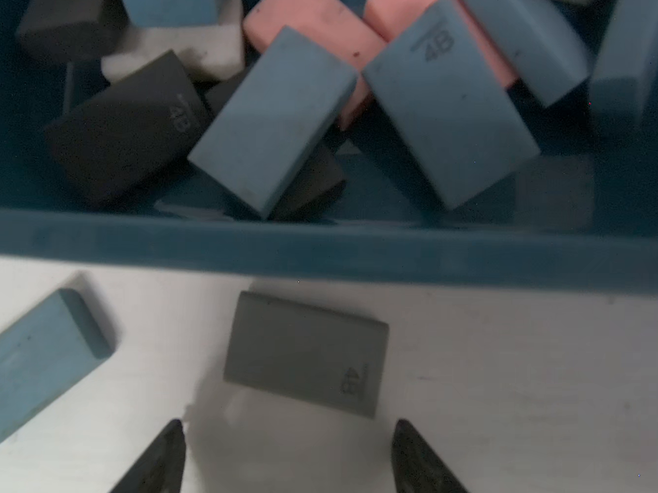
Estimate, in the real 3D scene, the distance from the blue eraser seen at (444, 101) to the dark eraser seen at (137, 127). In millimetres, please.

Approx. 84 millimetres

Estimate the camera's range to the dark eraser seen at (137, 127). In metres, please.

Approx. 0.095 metres

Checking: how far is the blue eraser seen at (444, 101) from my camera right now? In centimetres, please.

Approx. 8.3 centimetres

